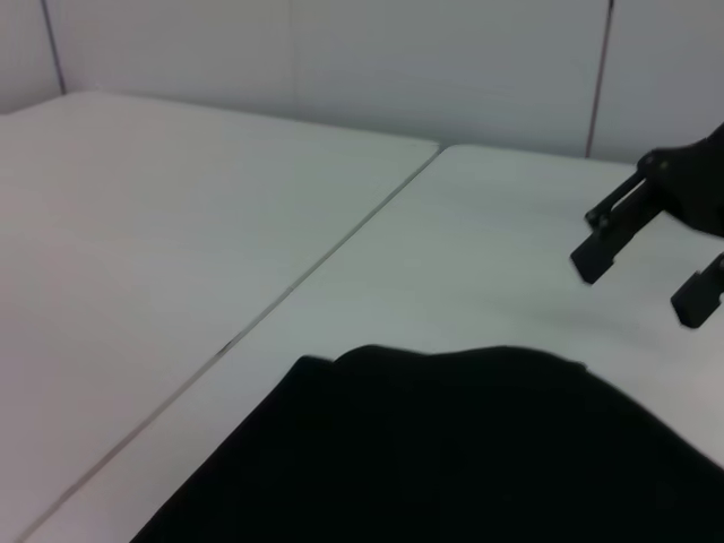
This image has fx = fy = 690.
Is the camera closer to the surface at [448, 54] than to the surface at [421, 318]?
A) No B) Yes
A)
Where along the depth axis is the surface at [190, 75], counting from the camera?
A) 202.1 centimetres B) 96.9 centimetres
B)
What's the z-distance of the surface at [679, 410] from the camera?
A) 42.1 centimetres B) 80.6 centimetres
A)
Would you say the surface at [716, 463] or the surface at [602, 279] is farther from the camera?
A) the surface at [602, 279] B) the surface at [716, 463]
A)
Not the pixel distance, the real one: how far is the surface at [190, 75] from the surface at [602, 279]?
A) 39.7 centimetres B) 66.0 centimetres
B)
